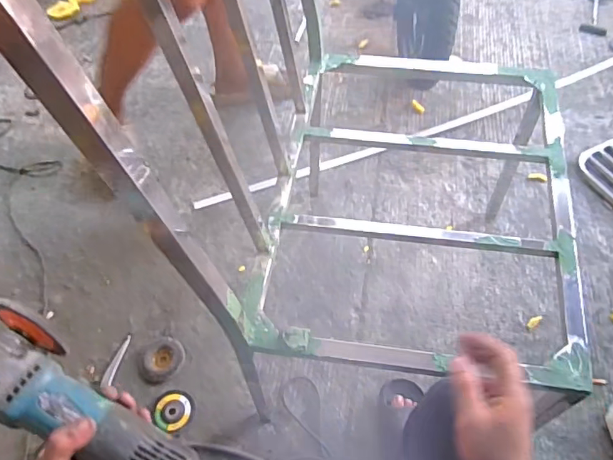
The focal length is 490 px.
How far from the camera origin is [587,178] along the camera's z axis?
1425mm

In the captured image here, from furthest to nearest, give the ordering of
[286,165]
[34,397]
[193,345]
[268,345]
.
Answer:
[193,345] → [286,165] → [268,345] → [34,397]

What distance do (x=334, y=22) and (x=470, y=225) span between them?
996 millimetres

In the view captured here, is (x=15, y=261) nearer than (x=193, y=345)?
No

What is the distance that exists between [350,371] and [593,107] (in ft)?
4.061

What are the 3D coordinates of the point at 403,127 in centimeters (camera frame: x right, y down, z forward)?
(30.5, -31.6, 151.6)

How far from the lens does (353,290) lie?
3.967ft

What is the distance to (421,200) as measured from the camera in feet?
4.483

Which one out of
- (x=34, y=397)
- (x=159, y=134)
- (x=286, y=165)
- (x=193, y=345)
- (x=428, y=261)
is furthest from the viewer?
(x=159, y=134)

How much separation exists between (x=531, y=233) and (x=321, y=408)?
2.390ft

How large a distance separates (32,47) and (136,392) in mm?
949

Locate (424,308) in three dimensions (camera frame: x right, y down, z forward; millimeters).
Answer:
(293, 193, 1178)

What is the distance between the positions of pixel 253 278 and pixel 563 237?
1.558 feet

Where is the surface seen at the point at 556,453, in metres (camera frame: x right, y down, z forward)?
(0.530, 0.473, 0.981)

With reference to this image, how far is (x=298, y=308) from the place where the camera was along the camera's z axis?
46.98 inches

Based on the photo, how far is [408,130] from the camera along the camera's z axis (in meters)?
1.510

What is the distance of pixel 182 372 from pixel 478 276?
758 mm

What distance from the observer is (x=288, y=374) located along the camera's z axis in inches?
43.41

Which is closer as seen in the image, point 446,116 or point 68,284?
point 68,284

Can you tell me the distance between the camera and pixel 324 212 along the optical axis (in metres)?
1.361

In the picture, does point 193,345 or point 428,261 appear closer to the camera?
point 193,345

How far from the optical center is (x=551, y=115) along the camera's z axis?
86.4cm

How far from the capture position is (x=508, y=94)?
5.317 feet
